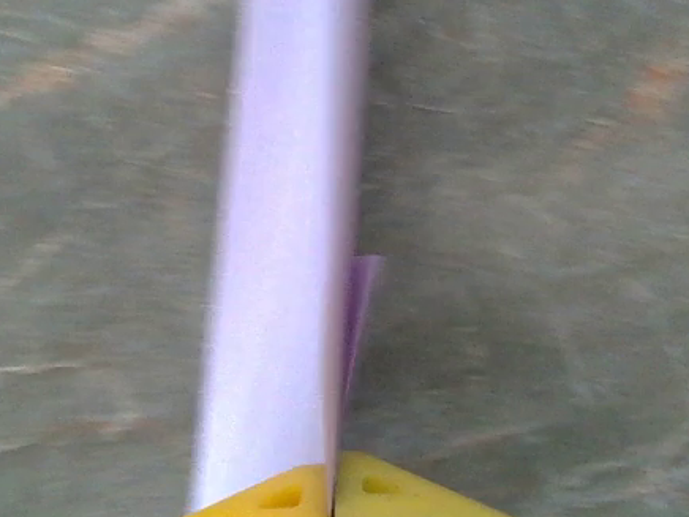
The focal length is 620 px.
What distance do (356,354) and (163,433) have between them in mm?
56

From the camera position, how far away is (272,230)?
6.33 inches

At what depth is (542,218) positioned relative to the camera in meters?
0.148

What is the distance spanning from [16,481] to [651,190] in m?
0.182

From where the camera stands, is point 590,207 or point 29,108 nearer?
point 590,207

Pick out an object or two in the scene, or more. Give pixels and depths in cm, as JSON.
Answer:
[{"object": "grey marbled table", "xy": [628, 272], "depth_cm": 14.4}]

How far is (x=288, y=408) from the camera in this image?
155mm

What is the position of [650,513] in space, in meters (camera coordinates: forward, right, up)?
(0.139, 0.068, -0.057)

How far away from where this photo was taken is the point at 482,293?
0.150 metres

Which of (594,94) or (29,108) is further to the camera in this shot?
(29,108)

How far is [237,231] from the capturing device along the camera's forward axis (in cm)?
16.3

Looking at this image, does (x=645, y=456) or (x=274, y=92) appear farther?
(x=274, y=92)

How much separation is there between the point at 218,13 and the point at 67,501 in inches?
5.50

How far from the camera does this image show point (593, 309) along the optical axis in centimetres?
14.5

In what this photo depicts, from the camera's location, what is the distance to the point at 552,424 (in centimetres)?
14.4

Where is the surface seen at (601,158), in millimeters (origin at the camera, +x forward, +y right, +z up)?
(147, 61, 23)

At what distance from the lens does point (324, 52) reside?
161mm

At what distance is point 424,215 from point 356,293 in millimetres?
25
